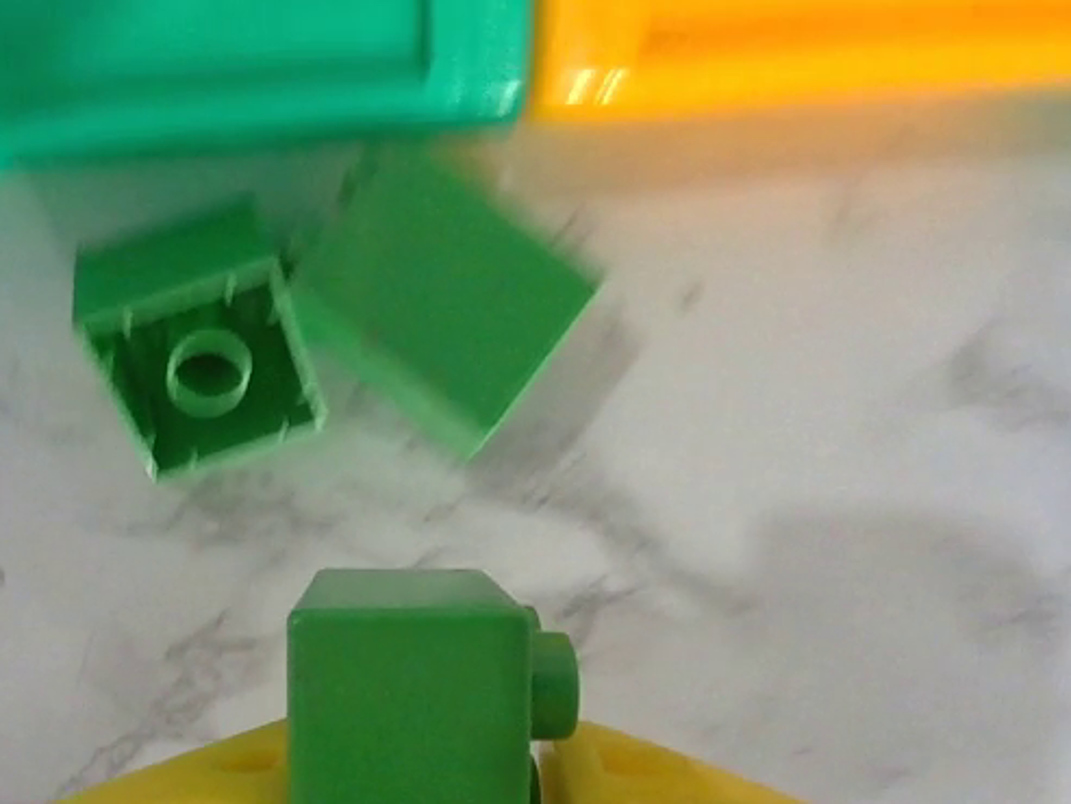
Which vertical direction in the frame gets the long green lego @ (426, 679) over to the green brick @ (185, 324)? up
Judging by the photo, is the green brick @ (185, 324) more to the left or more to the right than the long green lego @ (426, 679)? left
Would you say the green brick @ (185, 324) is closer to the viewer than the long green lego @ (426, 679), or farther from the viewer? farther
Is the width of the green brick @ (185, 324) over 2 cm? yep
